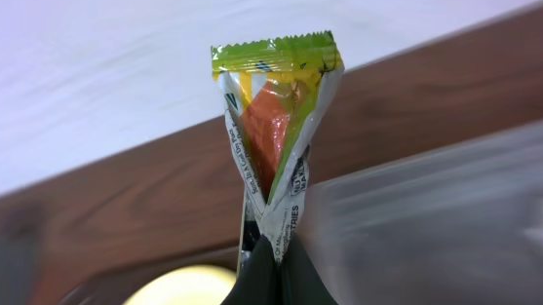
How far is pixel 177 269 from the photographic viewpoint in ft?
1.155

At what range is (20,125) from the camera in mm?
396

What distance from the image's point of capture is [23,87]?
0.356 m

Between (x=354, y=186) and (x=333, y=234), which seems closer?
(x=333, y=234)

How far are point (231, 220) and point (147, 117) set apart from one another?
188 millimetres

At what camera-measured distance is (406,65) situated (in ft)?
1.420

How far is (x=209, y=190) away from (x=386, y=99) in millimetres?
257

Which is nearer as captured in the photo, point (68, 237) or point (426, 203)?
point (426, 203)

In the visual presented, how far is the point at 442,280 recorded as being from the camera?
28.6 cm

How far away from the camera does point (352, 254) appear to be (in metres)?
0.315

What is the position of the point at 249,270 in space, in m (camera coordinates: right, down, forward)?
(-0.005, 0.027, 0.072)

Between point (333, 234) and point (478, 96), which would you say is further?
point (478, 96)

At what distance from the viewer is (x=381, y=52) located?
43.2 cm

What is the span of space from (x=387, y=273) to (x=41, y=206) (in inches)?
18.89

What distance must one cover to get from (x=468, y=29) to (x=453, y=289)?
1.160 ft

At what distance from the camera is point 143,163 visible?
17.98 inches

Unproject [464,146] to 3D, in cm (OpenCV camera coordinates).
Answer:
(21.4, -0.7, 34.8)

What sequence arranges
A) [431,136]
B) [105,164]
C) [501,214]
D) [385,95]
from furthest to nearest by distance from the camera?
[105,164] → [385,95] → [431,136] → [501,214]

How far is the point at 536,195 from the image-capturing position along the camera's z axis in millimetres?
301

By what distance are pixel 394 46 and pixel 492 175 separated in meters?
0.210

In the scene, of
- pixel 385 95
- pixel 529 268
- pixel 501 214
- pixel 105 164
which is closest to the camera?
pixel 529 268

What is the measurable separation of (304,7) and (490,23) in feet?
0.930

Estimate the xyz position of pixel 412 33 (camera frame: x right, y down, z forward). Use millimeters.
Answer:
(190, -160, 417)
